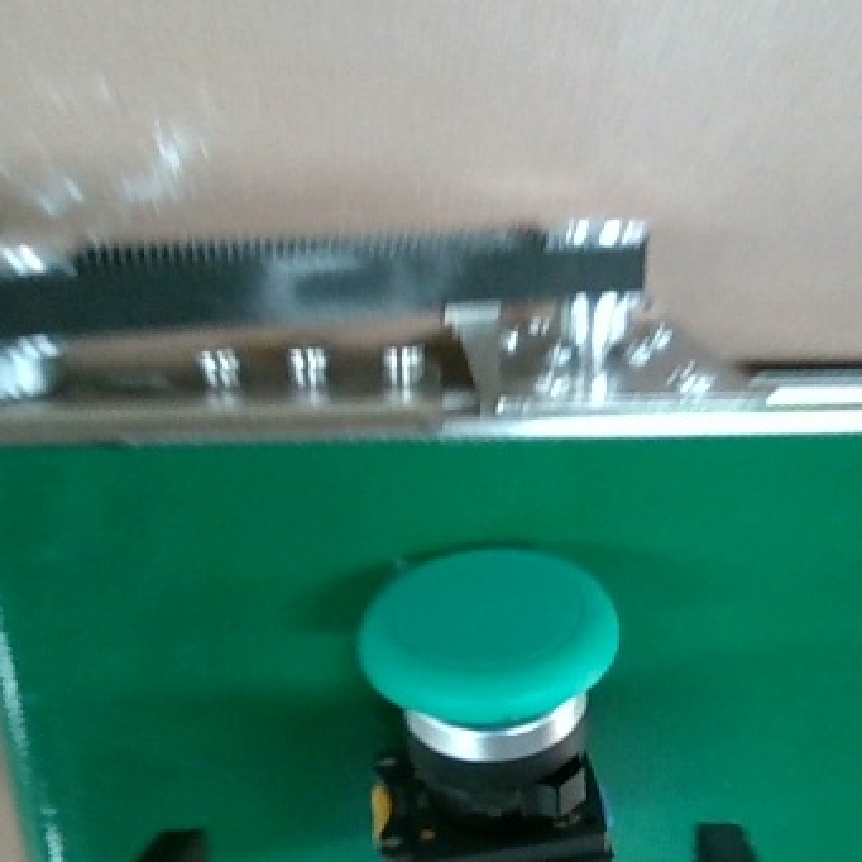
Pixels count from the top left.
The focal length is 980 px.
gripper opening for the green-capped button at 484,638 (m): 0.041
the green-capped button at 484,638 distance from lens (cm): 15.3
